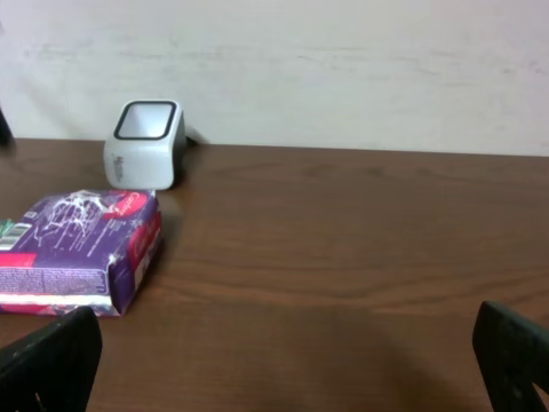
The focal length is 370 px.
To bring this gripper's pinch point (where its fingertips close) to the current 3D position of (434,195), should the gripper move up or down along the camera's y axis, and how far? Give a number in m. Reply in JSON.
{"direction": "up", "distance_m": 0.049}

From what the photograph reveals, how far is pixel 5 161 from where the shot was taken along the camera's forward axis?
1.872 ft

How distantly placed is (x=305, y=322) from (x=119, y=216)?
7.39 inches

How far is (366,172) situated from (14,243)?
0.422 metres

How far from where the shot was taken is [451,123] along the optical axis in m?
0.563

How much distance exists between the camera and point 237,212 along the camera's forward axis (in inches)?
17.56

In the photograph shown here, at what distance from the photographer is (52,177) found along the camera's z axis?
1.724 ft

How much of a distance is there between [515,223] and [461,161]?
16.7cm

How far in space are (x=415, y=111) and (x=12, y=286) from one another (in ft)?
1.768

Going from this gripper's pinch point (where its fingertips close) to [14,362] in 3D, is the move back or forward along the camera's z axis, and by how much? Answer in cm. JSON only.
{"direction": "back", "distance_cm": 2.7}

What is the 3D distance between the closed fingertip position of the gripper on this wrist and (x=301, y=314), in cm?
22.4

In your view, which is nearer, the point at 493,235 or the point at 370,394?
the point at 370,394

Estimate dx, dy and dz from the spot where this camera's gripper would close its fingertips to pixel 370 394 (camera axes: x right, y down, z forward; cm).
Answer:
(6.3, 9.3, 15.5)

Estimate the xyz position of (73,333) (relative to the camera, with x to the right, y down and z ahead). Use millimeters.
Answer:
(-45, 29, 84)

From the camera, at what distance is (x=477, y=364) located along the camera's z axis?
26.7 cm

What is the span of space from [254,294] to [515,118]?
1.596 feet

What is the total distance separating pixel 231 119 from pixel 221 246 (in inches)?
10.92

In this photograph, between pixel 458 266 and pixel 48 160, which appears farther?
pixel 48 160

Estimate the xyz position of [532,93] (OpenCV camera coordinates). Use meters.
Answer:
(0.375, -0.164, 0.526)

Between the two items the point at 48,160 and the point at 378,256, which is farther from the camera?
the point at 48,160

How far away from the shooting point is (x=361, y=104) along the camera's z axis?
56.3 centimetres

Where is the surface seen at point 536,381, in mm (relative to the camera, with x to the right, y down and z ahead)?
(53, 36, 74)

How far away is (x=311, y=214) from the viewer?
440 millimetres

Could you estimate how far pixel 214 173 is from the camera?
20.99 inches

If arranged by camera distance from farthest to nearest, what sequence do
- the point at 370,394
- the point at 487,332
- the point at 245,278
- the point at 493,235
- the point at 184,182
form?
the point at 184,182, the point at 493,235, the point at 245,278, the point at 370,394, the point at 487,332

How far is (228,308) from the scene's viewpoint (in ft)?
1.038

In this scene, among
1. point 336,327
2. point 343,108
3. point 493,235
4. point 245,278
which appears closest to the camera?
point 336,327
